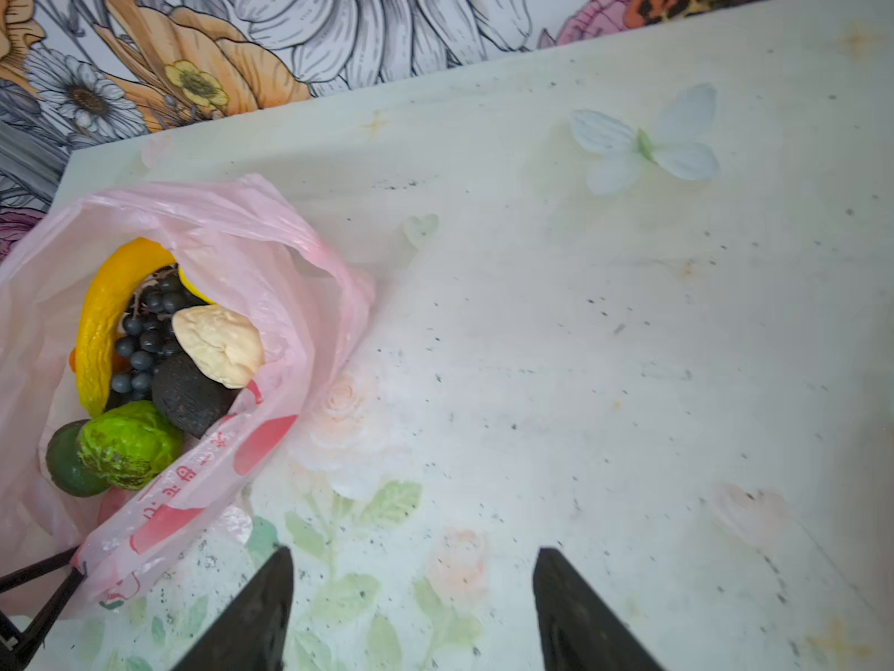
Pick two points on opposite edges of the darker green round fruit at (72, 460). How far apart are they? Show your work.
Real size ≈ 6.2 cm
Endpoints: (62, 426), (84, 497)
Size in pixels = √((84 − 62)² + (497 − 426)²) = 74 px
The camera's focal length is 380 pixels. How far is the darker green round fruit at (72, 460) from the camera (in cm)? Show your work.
Depth = focal length × real size ÷ size in pixels = 380 × 6.2 ÷ 74 = 31.8 cm
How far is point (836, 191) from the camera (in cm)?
24.7
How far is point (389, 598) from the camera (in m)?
0.267
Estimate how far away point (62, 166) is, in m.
0.596
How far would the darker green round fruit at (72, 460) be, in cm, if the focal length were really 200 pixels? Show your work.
Depth = focal length × real size ÷ size in pixels = 200 × 6.2 ÷ 74 = 16.8 cm
